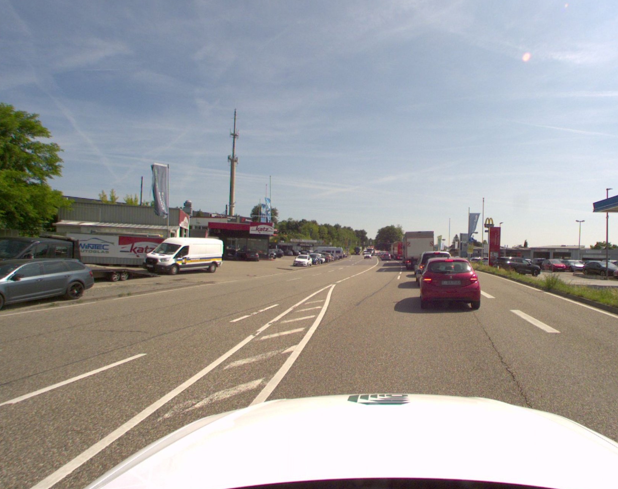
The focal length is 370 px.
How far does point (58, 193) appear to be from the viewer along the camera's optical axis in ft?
101

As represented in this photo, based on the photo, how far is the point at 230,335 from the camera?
25.2ft

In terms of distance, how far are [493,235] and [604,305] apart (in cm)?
2715

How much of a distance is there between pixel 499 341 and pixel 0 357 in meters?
8.21

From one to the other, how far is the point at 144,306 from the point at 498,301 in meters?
11.4

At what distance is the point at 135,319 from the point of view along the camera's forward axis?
404 inches

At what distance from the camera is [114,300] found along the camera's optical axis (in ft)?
50.8

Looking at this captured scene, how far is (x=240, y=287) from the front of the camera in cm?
1987

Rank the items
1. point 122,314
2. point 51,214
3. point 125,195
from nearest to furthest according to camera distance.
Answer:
point 122,314
point 51,214
point 125,195

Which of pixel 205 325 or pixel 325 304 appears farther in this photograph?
pixel 325 304

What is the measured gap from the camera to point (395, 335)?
274 inches

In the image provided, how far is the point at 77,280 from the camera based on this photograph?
50.5 feet

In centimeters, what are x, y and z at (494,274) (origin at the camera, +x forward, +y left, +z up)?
(2585, -1413, -222)

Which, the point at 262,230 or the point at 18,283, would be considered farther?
the point at 262,230

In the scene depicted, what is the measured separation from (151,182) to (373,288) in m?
20.6

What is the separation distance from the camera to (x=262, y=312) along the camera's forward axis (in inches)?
419

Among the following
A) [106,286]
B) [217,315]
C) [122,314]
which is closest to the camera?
[217,315]

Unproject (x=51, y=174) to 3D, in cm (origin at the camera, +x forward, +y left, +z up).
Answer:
(3111, 1844, 501)

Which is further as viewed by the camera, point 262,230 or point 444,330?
point 262,230

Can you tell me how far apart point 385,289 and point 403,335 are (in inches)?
373

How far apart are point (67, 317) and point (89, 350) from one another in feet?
16.4

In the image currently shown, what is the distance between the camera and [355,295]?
1434 cm

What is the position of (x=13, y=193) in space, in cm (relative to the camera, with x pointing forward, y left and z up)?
(2630, 1765, 299)
